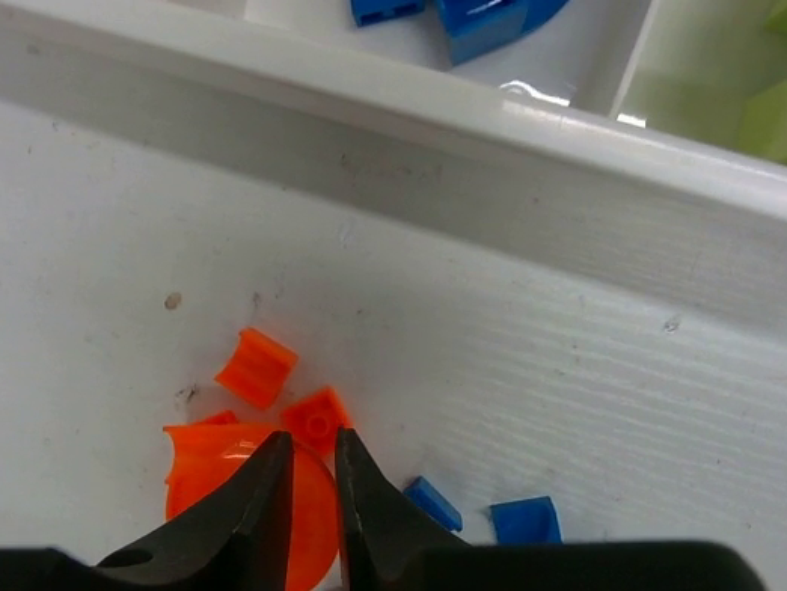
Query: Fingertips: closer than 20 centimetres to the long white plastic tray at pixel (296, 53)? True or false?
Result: True
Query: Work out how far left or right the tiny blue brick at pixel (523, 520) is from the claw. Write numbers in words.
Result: Right five centimetres
